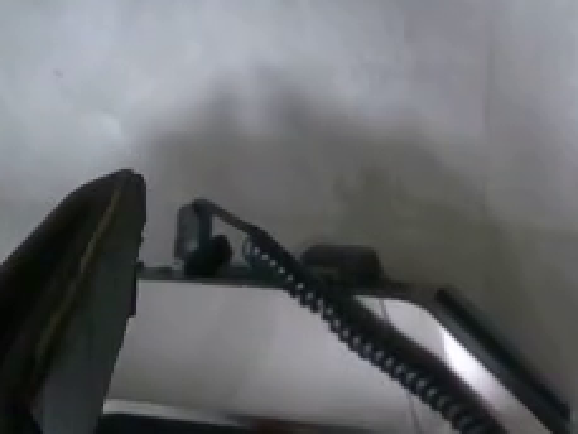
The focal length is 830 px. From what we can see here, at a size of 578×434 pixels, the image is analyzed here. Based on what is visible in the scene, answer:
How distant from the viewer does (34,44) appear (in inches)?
33.15

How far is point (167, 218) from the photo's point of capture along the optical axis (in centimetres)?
81.6

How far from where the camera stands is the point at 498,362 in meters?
0.50

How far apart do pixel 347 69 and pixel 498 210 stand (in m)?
0.18

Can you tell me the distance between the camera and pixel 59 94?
0.84 metres

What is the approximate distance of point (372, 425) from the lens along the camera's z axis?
526 millimetres

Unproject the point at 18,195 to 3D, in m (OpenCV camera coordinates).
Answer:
(-0.266, -0.022, 0.874)

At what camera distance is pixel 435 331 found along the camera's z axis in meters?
0.50

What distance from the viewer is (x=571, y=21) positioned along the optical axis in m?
0.65

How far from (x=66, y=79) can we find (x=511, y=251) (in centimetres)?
45.5

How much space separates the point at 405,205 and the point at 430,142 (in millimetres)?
60

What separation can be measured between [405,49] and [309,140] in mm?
119

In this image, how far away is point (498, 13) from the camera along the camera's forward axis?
26.54 inches

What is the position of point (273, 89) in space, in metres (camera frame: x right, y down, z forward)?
(-0.011, -0.115, 0.756)

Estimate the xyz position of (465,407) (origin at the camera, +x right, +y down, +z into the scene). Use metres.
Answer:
(0.106, 0.114, 0.486)

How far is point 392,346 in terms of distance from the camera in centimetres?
50.3
